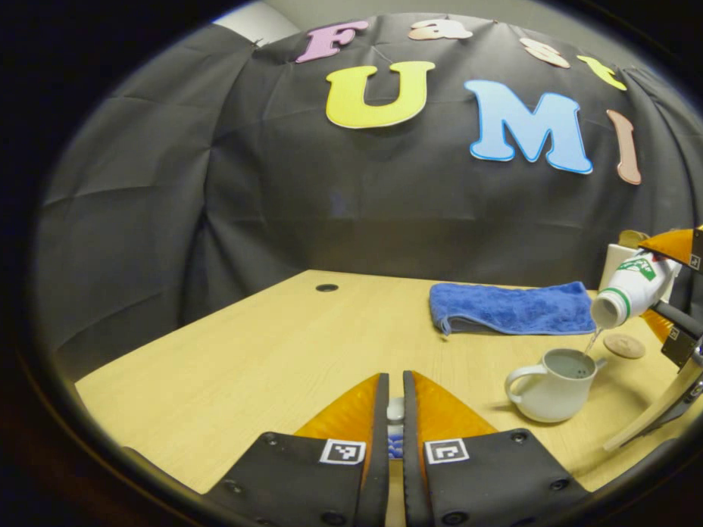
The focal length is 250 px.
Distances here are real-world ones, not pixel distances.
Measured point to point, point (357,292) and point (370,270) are 14.6 centimetres apart.
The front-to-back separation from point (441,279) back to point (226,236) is 17.3 centimetres.
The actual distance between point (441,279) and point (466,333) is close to 30.3 centimetres.
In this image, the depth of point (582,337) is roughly 23.2 centimetres.
